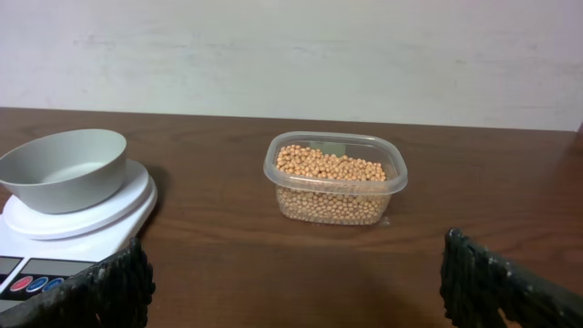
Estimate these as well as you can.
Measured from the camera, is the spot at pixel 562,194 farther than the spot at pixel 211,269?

Yep

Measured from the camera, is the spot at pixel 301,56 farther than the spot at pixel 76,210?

Yep

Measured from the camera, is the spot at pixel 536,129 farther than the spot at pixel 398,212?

Yep

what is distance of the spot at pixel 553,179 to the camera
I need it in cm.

45.7

